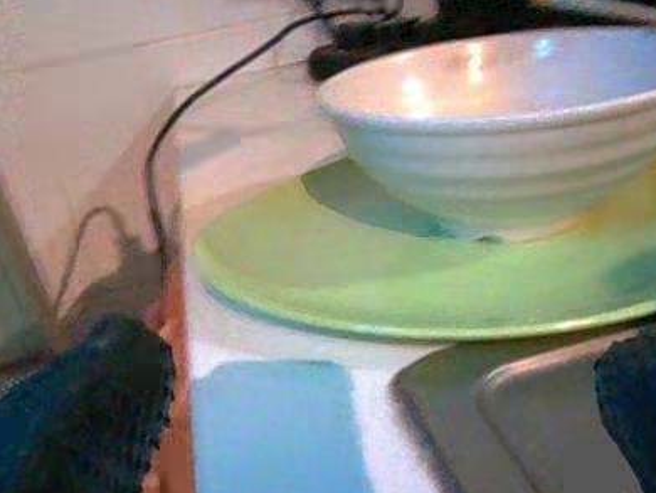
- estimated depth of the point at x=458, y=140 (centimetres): 21.8
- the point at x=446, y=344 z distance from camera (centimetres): 22.7
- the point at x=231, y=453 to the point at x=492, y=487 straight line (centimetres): 8.1
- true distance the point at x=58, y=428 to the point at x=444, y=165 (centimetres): 18.1
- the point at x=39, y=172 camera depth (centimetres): 81.3
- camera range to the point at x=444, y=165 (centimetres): 23.0
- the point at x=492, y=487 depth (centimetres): 16.6
